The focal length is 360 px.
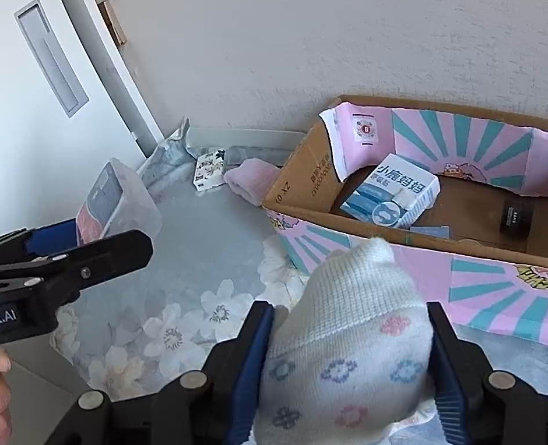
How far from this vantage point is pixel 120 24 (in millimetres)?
432

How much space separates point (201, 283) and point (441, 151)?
0.30 meters

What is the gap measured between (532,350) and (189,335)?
0.33 metres

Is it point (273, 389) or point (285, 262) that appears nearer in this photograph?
point (273, 389)

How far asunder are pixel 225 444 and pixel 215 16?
0.43m

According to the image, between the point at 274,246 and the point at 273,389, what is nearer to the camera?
the point at 273,389

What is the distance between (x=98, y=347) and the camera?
1.249 feet

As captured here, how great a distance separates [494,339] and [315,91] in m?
0.33

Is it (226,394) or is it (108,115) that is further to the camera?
(108,115)

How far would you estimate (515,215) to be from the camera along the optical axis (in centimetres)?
27.9

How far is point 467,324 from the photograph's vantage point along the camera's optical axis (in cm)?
26.9

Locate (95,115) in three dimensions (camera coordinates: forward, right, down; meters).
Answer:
(0.473, -0.274, -0.155)

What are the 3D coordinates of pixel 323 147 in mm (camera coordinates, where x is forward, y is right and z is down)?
(352, 49, -75)

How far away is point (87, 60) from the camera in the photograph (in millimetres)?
421

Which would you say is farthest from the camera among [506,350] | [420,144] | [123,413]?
[420,144]

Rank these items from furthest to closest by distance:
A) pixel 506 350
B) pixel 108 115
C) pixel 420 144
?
1. pixel 108 115
2. pixel 420 144
3. pixel 506 350

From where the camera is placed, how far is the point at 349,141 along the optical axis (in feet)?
1.23

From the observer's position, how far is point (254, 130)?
0.50 metres

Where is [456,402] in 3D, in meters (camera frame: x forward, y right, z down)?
(0.068, 0.041, 0.043)

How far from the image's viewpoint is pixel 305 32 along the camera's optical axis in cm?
34.9

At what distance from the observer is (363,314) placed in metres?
0.09

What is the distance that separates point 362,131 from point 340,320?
12.44 inches

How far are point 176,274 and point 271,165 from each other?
0.18 metres
